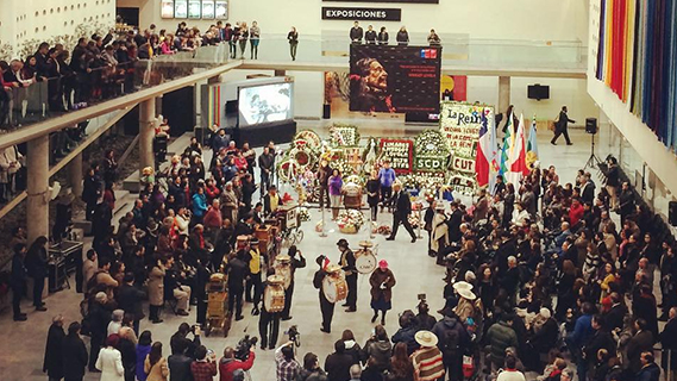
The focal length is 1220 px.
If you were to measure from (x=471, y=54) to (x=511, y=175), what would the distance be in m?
12.6

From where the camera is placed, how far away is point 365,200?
31.3m

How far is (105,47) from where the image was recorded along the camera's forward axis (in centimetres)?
2756

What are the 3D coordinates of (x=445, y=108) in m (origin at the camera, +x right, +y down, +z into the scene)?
(2.84, -2.16, 32.32)

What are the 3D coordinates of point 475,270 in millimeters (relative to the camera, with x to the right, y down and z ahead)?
(2343, 1375, 20897)

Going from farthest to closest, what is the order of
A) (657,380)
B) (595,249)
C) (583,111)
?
(583,111) > (595,249) > (657,380)

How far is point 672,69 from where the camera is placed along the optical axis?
2129 centimetres

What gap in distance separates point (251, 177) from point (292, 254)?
333 inches

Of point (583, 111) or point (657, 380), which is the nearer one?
point (657, 380)

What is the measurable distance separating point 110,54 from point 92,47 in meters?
1.26

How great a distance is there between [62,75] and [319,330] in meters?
7.23

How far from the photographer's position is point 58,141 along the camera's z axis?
26.5m

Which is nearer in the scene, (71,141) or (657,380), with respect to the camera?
(657,380)

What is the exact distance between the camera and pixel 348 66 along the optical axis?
133 ft

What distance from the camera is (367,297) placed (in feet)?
76.4

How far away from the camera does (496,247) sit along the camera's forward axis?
2196cm

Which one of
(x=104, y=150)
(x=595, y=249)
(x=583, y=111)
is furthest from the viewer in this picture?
(x=583, y=111)

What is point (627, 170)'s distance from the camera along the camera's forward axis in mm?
33052

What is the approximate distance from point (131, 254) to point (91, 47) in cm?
584

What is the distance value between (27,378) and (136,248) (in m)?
3.17

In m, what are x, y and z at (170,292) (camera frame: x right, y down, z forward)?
(-2.97, 1.80, 21.68)

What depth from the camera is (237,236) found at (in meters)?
22.8
